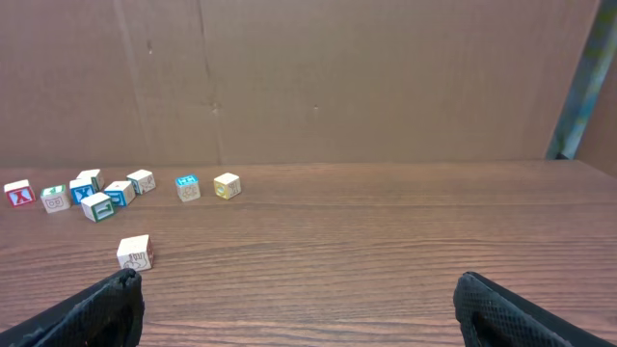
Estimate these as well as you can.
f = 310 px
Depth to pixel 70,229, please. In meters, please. The depth is 0.441 m.
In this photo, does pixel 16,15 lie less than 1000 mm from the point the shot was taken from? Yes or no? Yes
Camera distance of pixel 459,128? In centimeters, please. About 60.3 cm from the camera.
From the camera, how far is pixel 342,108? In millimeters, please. About 590 mm from the camera.
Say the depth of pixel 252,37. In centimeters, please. Depth: 53.8 cm.
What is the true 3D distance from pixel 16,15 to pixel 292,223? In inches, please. That's roughly 23.3 in.
